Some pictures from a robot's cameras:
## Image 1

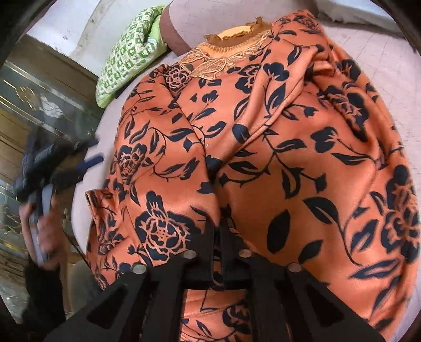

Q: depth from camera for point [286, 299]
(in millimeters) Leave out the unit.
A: 56
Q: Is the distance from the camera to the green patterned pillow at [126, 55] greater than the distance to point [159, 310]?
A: Yes.
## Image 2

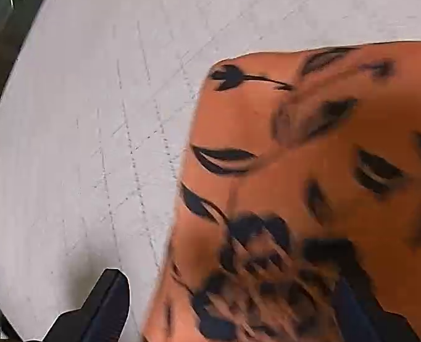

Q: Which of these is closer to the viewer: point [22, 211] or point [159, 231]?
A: point [159, 231]
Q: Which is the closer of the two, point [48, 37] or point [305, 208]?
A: point [305, 208]
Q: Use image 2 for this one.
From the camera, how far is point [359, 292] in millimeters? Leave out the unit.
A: 99
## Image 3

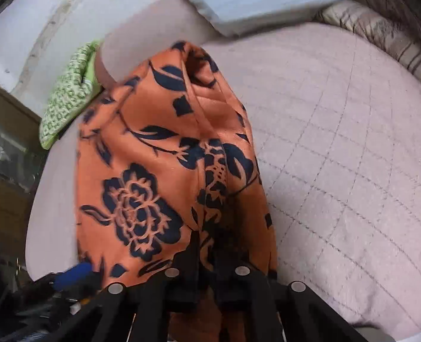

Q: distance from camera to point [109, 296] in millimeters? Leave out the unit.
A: 54
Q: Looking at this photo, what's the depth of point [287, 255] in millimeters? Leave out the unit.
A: 139
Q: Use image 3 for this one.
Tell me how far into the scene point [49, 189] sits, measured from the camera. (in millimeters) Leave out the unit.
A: 508
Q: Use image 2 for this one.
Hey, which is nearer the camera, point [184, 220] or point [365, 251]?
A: point [365, 251]
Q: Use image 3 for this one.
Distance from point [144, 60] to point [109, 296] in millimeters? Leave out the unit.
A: 698
